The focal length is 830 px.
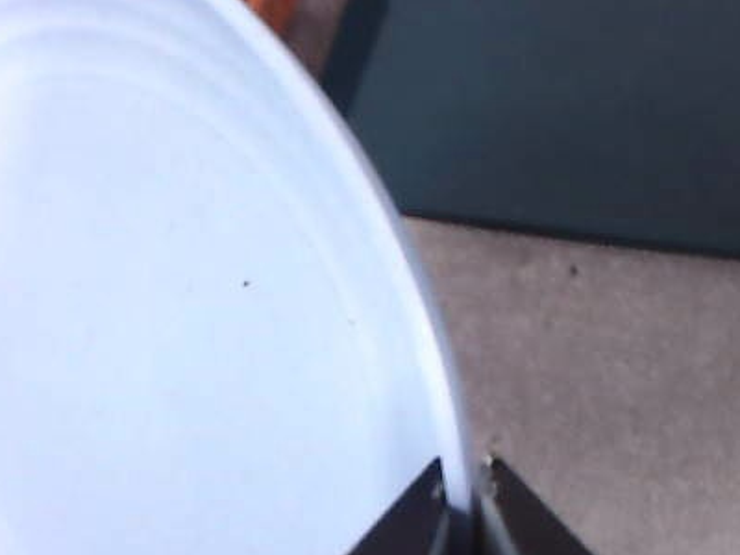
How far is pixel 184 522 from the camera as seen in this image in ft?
0.585

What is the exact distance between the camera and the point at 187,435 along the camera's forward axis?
0.175m

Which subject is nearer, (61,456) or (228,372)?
(228,372)

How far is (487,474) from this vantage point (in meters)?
0.119

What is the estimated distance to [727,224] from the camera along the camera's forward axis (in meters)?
0.353

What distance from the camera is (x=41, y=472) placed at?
19.7 cm

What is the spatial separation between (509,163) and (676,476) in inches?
6.63

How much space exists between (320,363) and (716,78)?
30.4 cm

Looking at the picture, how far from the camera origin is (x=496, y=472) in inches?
4.73

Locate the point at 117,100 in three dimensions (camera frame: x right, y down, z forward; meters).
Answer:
(-0.047, -0.033, 0.167)

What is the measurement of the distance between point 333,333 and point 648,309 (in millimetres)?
242

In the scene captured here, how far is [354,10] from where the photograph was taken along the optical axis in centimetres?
48.1

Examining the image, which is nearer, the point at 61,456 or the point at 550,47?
the point at 61,456

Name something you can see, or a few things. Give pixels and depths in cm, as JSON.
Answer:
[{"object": "black tray", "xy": [600, 89], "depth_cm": 40.2}, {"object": "plate", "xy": [139, 304], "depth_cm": 17.6}]

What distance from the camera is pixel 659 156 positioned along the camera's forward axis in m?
0.378

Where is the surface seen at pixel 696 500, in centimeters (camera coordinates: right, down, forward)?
(13.1, 9.0, 32.1)

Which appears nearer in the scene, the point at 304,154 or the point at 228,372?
the point at 304,154

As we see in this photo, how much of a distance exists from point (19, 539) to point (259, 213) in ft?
0.348
